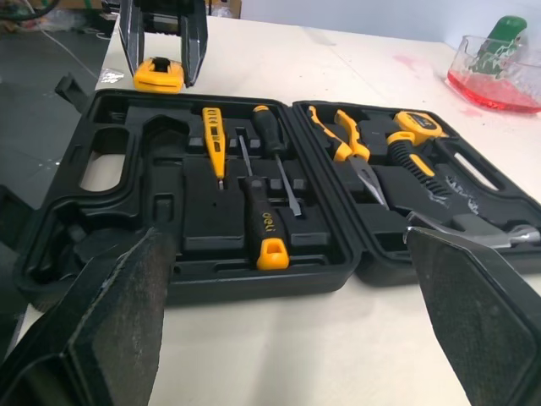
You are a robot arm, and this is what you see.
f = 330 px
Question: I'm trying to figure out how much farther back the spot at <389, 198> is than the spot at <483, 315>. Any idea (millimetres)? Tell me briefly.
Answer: Depth difference is 191 mm.

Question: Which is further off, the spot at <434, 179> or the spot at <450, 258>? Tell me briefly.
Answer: The spot at <434, 179> is the farther one.

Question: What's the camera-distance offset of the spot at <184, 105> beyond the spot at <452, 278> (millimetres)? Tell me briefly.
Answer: I'd say 228 mm.

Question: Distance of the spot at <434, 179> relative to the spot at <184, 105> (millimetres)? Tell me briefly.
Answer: Looks like 234 mm.

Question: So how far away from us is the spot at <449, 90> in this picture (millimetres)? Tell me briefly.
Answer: That's 577 mm.

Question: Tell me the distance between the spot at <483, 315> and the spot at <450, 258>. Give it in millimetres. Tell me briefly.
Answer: Roughly 16 mm.

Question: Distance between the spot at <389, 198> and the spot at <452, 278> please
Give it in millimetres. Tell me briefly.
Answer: Just about 187 mm.

